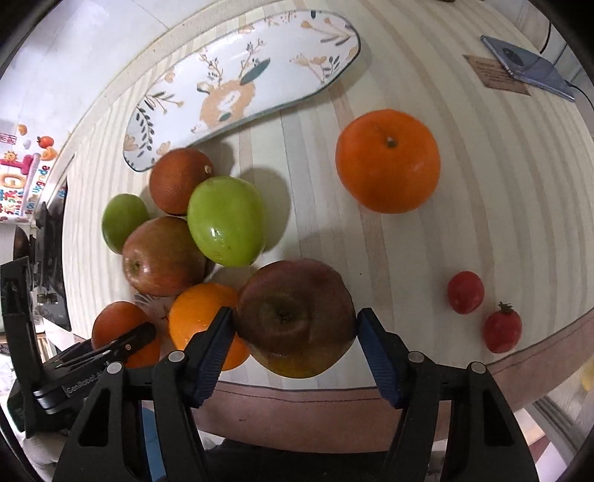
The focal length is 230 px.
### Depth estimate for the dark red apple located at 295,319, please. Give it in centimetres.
9.2

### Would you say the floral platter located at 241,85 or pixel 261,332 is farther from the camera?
floral platter located at 241,85

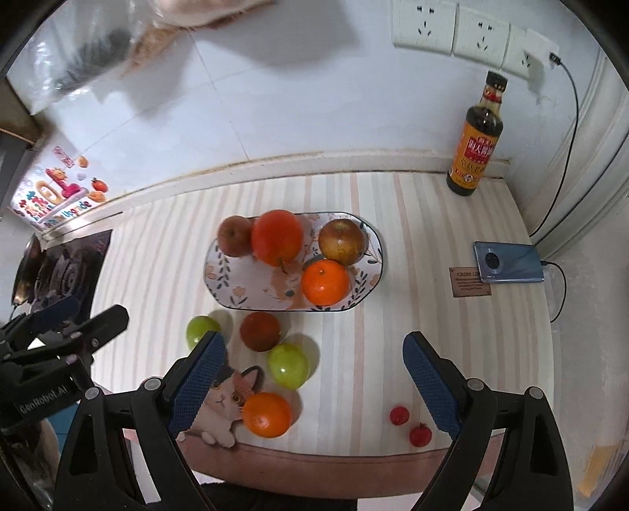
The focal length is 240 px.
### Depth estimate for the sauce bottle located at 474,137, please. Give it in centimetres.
26.7

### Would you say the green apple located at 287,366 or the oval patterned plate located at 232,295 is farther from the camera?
oval patterned plate

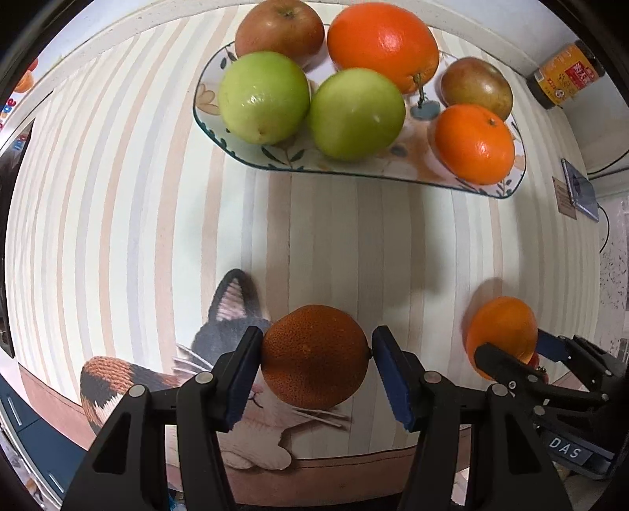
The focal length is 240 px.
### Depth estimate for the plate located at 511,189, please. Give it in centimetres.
13.4

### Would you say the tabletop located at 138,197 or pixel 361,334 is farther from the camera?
tabletop located at 138,197

